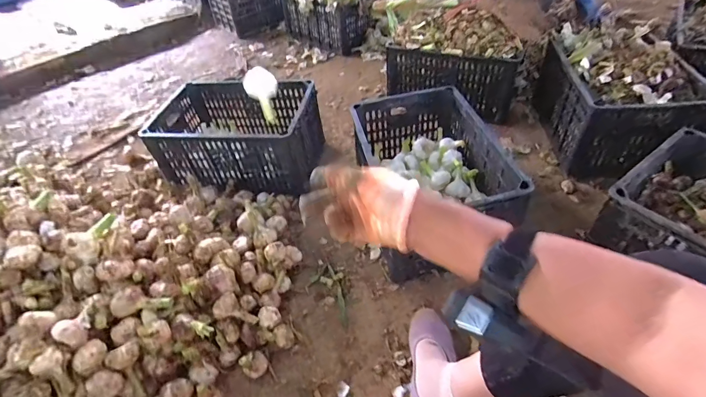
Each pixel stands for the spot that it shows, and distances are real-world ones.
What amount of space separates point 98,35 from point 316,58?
1291 millimetres

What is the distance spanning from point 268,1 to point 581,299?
7.312 ft

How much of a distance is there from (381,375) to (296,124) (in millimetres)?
635

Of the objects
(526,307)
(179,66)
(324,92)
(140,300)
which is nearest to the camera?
(526,307)

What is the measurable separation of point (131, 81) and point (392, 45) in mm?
1335

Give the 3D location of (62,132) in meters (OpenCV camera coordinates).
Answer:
(-1.206, -0.272, 1.517)

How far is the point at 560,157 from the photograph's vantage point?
42.91 inches

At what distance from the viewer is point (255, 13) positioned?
6.656ft

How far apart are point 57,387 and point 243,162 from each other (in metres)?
0.63

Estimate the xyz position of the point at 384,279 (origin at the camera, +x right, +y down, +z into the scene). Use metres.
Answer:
(0.076, 0.194, 0.879)

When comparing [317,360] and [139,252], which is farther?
[139,252]

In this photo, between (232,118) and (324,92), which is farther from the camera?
(324,92)

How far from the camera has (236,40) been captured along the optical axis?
82.90 inches

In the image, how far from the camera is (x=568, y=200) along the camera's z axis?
101.1 cm

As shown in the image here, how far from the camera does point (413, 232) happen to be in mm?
360

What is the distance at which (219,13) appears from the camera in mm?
2131

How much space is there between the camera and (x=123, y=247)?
75.4 centimetres

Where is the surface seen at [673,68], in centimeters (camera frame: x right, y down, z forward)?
(84.6, -34.2, 96.5)

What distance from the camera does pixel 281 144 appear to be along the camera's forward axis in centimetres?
96.9

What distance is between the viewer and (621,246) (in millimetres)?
764

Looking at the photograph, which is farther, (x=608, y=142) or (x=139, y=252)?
(x=608, y=142)

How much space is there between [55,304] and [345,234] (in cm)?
66.8

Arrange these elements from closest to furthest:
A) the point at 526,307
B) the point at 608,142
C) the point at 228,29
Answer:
the point at 526,307, the point at 608,142, the point at 228,29
